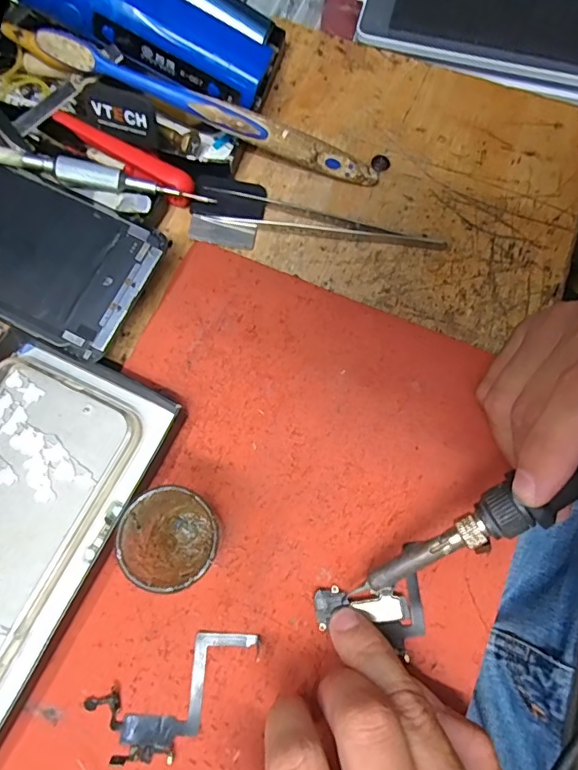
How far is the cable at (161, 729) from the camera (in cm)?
20.2
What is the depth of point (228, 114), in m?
0.253
